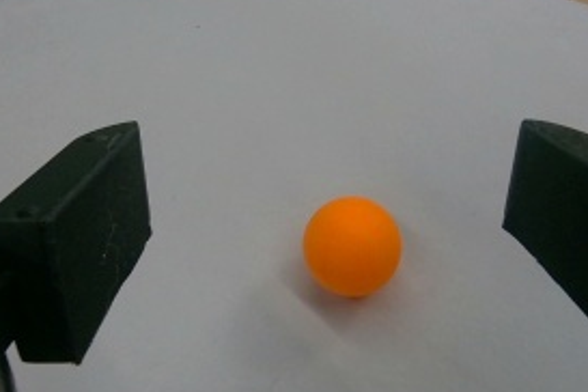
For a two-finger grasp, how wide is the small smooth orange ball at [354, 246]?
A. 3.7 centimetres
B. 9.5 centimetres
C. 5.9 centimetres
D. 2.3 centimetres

A. 3.7 centimetres

